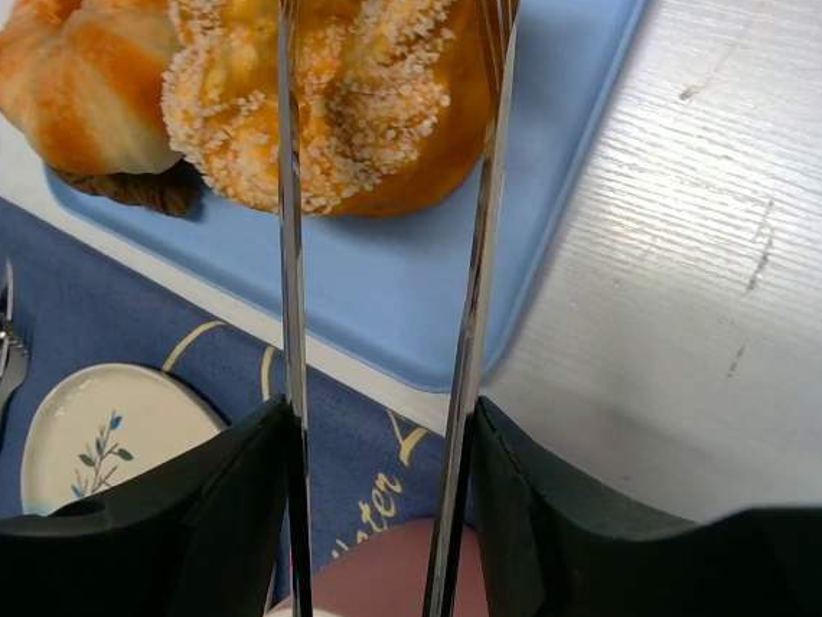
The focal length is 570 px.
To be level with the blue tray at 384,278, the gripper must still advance 0.11 metres.
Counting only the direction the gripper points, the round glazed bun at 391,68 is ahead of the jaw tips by 0.09 metres.
